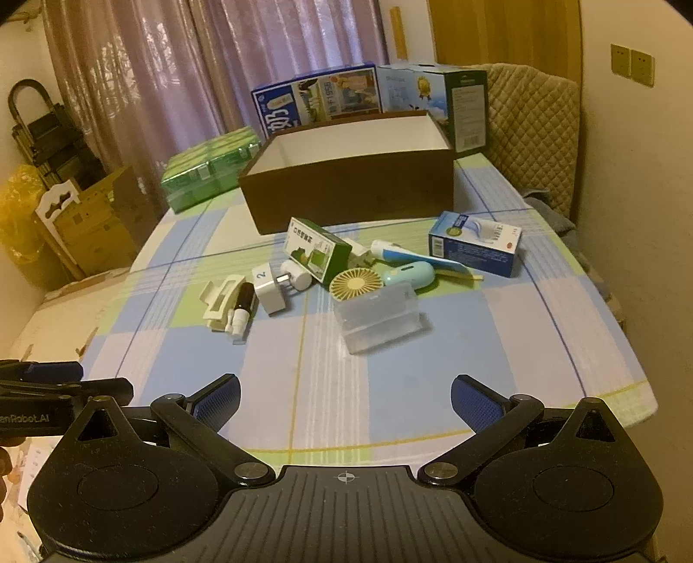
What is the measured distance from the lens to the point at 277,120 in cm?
65.1

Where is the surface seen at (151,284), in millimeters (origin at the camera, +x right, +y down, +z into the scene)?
(-365, -29, 531)

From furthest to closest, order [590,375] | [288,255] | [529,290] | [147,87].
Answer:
[147,87] > [288,255] > [529,290] > [590,375]

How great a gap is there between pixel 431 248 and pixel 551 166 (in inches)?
27.76

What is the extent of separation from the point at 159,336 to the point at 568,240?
3.180 feet

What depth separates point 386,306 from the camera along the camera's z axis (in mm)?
341

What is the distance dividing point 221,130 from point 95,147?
92.7 centimetres

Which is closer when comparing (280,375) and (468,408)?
(468,408)

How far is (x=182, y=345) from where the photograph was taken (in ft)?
1.33

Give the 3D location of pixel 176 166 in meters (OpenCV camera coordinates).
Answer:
(-0.438, -0.345, 0.707)

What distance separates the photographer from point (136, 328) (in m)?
0.45

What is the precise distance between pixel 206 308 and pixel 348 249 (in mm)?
227

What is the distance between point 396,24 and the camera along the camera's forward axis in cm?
83.2

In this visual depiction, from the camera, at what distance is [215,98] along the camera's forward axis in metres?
1.34

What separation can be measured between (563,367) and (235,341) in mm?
386

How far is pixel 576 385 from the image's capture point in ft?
0.85

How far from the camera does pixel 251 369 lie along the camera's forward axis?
1.180ft

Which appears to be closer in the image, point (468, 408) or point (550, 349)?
point (468, 408)

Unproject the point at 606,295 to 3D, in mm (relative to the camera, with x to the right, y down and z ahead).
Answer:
(694, -13, 658)

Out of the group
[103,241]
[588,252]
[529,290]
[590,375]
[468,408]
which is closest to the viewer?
[468,408]

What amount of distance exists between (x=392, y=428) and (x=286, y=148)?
631 millimetres

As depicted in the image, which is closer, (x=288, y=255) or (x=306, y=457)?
(x=306, y=457)

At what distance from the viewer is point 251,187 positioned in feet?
1.61
